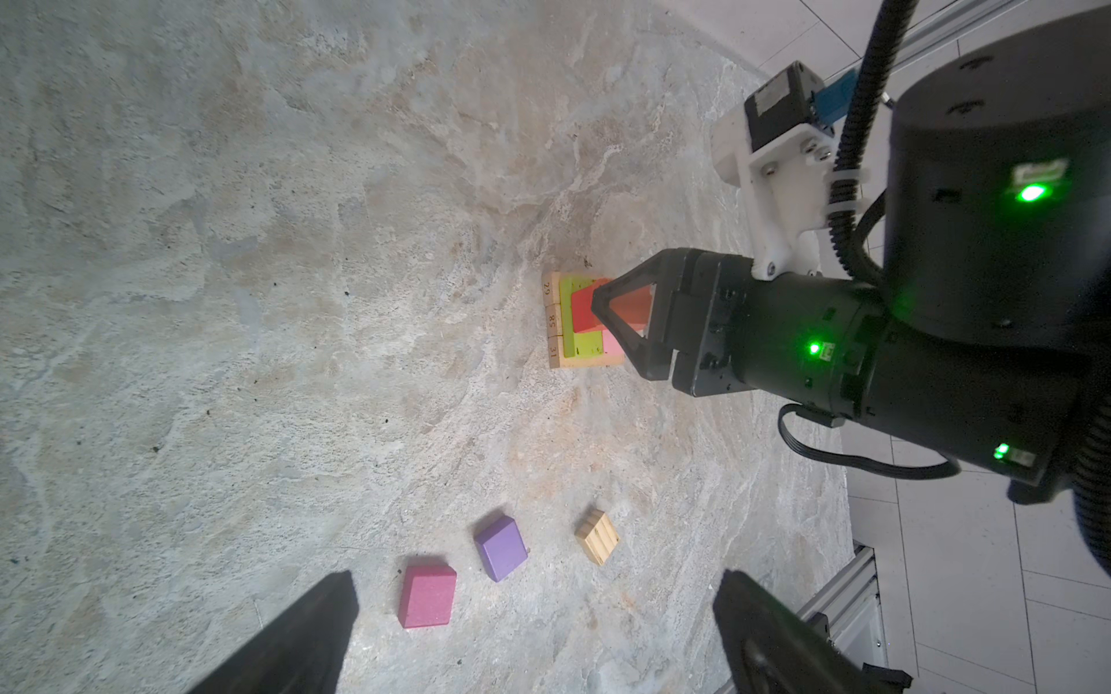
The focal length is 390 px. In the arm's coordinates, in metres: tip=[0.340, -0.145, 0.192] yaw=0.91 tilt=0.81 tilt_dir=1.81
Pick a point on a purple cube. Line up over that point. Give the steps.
Purple cube: pixel (499, 541)
Going straight down, the gripper lands at: (371, 492)
Gap right in the image ≈ 0.086 m
Gap up in the image ≈ -0.037 m
Image right, in the arm's axes = (cos(yaw), sin(yaw)) = (cos(0.91), sin(0.91)) = (0.614, 0.790)
Image up, in the arm's axes = (-sin(yaw), cos(yaw)) = (-0.790, 0.614)
Move = gap right · image right + gap up · image up = 0.086 · (0.614, 0.790) + (-0.037) · (-0.790, 0.614) = (0.082, 0.045) m
Target = tip + move = (0.340, -0.145) + (0.082, 0.045) = (0.422, -0.100) m
Length of the move = √(0.082² + 0.045²) = 0.094 m
Lined up before the move (within 0.02 m)? 0.094 ≥ 0.02, so no
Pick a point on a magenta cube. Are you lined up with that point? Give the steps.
Magenta cube: pixel (430, 582)
Going straight down, the gripper lands at: (371, 492)
Gap right in the image ≈ 0.035 m
Gap up in the image ≈ -0.054 m
Image right, in the arm's axes = (cos(yaw), sin(yaw)) = (cos(0.91), sin(0.91)) = (0.614, 0.790)
Image up, in the arm's axes = (-sin(yaw), cos(yaw)) = (-0.790, 0.614)
Move = gap right · image right + gap up · image up = 0.035 · (0.614, 0.790) + (-0.054) · (-0.790, 0.614) = (0.064, -0.006) m
Target = tip + move = (0.340, -0.145) + (0.064, -0.006) = (0.404, -0.151) m
Length of the move = √(0.064² + (-0.006)²) = 0.064 m
Lined up (within 0.02 m)? 0.064 ≥ 0.02, so no
